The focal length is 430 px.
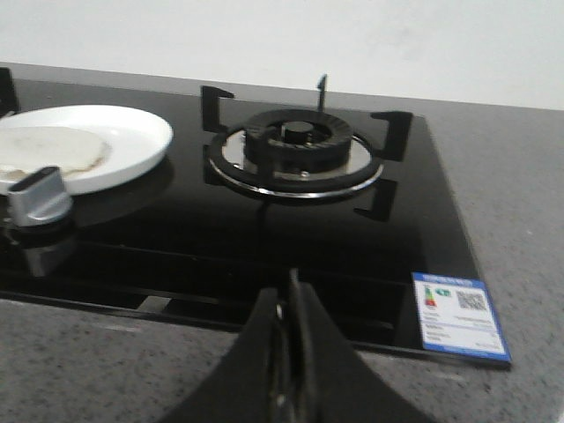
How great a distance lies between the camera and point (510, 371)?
239 mm

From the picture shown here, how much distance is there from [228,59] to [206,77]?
5.0cm

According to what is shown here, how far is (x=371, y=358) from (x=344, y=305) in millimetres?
36

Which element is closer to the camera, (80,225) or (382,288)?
(382,288)

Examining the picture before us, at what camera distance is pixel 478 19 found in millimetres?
613

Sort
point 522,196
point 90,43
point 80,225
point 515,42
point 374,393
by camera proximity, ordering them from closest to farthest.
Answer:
point 374,393
point 80,225
point 522,196
point 515,42
point 90,43

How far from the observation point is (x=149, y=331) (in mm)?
251

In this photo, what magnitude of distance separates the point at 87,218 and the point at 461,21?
560mm

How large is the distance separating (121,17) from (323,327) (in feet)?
2.37

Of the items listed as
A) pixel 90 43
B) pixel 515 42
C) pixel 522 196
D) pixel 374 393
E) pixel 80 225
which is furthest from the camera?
pixel 90 43

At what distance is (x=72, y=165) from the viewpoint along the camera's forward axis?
380 millimetres

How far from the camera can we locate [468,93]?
2.192ft

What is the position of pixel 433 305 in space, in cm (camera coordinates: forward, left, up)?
(27.1, -9.5, -6.4)

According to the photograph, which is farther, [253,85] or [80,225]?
[253,85]

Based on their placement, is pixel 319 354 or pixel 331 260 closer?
pixel 319 354

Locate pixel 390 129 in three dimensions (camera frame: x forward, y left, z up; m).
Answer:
(0.409, -0.105, 0.068)

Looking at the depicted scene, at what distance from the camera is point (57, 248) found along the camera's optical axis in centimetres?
30.5

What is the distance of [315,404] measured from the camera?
0.212 ft

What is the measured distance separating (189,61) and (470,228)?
1.713 feet

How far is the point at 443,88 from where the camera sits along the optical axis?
0.67 metres

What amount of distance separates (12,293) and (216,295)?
4.89 inches

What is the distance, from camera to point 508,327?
267 mm

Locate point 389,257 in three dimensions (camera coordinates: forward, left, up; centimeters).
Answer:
(31.1, -7.9, -4.0)
